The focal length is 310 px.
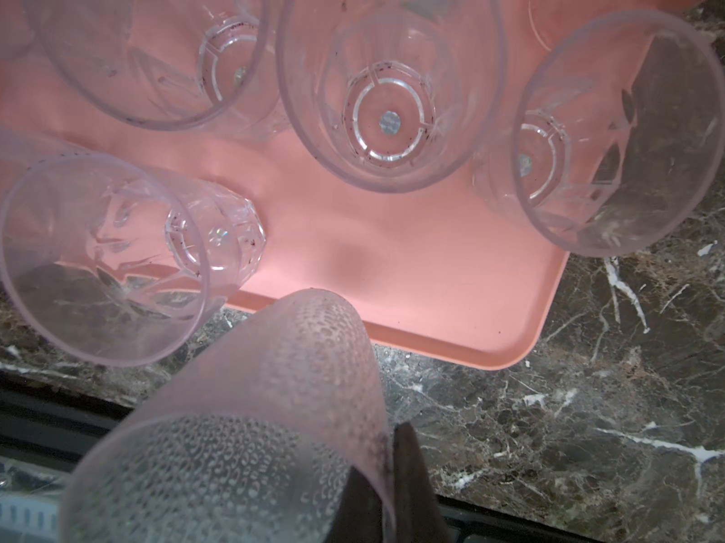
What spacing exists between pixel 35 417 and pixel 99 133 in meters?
0.217

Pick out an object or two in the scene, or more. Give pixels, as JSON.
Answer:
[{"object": "black rail", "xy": [25, 413]}, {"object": "clear dimpled glass", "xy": [256, 423]}]

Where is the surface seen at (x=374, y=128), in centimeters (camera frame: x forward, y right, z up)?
(19.6, 0.8, 8.6)

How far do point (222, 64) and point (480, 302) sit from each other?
223 mm

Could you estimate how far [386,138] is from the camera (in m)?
0.197

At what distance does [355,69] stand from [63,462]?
36.3 cm

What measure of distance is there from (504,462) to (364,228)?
8.60 inches

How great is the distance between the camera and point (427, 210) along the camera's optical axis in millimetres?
205

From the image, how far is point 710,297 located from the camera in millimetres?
207

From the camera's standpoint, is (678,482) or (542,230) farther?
(678,482)

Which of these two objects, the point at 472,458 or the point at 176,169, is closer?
the point at 176,169

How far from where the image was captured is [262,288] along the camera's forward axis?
0.226 meters

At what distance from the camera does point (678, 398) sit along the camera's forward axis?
8.89 inches

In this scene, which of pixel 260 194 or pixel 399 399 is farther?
pixel 399 399

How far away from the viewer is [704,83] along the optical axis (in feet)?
0.344

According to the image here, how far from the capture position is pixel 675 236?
20.0 centimetres

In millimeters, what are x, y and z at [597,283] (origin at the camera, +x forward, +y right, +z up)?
(211, 175, -9)

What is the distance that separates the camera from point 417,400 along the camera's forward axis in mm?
241
